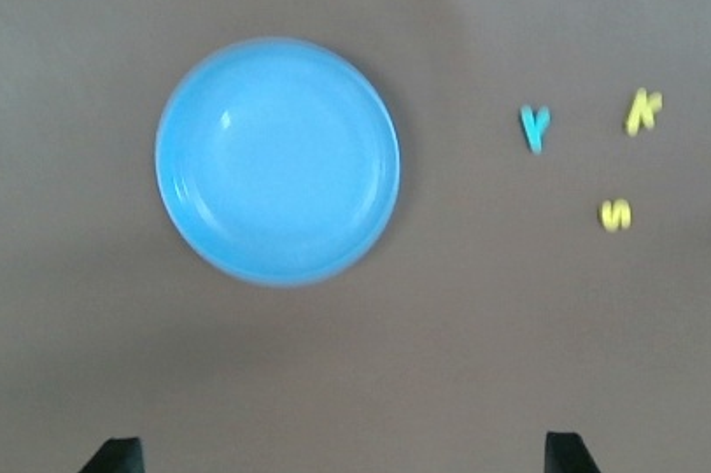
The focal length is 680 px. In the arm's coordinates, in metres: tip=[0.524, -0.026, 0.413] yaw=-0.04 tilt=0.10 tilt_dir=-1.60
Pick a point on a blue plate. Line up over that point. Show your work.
Blue plate: at (277, 156)
Spot straight below the gripper: (377, 173)
Offset right in the image ≈ -0.084 m
Offset up in the image ≈ 0.015 m
Image right, in the arm's axes = (cos(yaw), sin(yaw)) = (cos(-0.04), sin(-0.04)) = (0.999, -0.040)
Image up, in the arm's axes = (-sin(yaw), cos(yaw)) = (0.040, 0.999)
Move = offset right × image right + offset up × image up = -0.084 × (0.999, -0.040) + 0.015 × (0.040, 0.999) = (-0.083, 0.018) m
New position = tip + move = (0.524, -0.026) + (-0.083, 0.018) = (0.441, -0.008) m
Length of the move = √((-0.083)² + 0.018²) = 0.085 m
Already lined up (within 0.02 m)? 0.085 ≥ 0.02, so no
